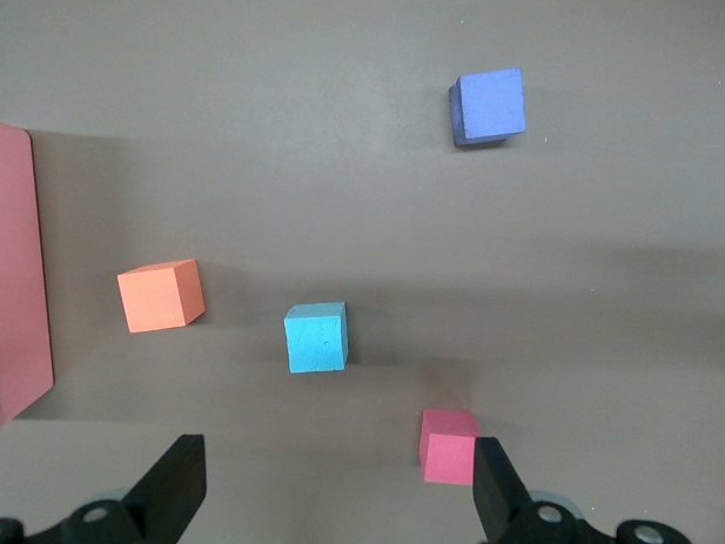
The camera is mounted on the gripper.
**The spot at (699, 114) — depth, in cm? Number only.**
48.3

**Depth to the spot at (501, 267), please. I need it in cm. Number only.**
51.6

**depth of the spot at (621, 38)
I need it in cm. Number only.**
47.1

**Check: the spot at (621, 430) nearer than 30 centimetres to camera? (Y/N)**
N

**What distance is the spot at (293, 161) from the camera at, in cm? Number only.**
50.0

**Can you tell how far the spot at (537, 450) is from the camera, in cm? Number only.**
55.6

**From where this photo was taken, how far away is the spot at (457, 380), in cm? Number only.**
54.1

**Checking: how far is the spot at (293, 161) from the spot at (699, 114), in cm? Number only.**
44.3

